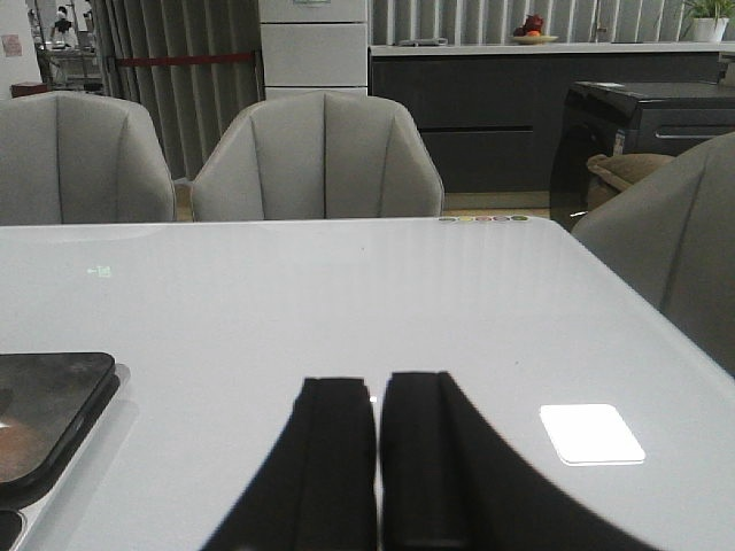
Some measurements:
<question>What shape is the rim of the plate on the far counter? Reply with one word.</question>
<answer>Round</answer>
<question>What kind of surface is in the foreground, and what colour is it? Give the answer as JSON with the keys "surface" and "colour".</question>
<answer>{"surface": "table", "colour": "white"}</answer>
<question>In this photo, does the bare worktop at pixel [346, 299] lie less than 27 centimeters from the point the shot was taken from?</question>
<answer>No</answer>
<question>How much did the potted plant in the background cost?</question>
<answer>I can't tell what the plant cost from a photo.</answer>
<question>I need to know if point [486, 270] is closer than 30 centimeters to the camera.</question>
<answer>No</answer>
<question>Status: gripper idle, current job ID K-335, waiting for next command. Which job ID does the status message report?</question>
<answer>The status message reports job ID K-335.</answer>
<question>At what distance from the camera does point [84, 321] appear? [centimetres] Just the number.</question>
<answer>57.8</answer>
